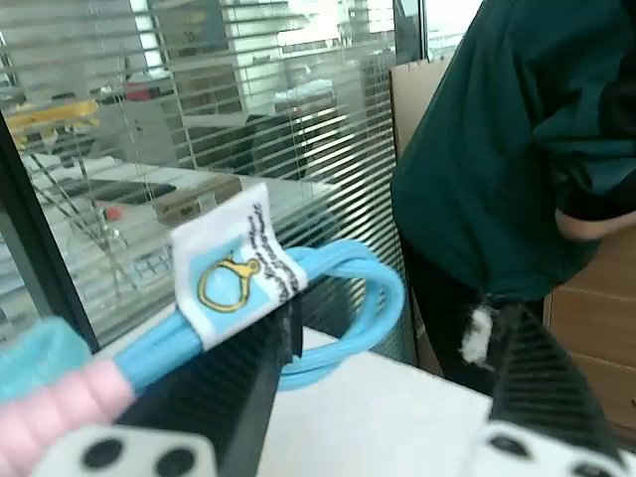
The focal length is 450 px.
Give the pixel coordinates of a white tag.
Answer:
[234,262]

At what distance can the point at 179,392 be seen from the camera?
8.6cm

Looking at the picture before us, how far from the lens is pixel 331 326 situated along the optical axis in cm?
105.3

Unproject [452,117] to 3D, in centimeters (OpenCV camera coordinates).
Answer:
(17.9, -17.4, 64.3)

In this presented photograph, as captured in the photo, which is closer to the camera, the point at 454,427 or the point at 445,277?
the point at 454,427

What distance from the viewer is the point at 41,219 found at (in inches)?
21.11

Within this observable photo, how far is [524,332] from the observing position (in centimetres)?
11.0

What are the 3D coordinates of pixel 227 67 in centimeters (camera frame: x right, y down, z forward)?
(-16.4, -28.0, 73.1)

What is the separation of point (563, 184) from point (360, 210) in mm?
551

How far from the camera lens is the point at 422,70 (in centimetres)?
108.8

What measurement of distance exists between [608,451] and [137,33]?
69.6cm

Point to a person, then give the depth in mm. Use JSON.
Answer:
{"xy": [516, 129], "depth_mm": 575}

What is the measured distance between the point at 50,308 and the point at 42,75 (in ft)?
0.945

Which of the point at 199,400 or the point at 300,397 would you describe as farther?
the point at 300,397

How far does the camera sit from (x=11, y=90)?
1.678ft

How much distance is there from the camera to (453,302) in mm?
745

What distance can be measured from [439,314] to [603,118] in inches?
16.71

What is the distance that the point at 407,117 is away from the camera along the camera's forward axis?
3.508 ft

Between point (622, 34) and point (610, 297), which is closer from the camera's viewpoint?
point (622, 34)
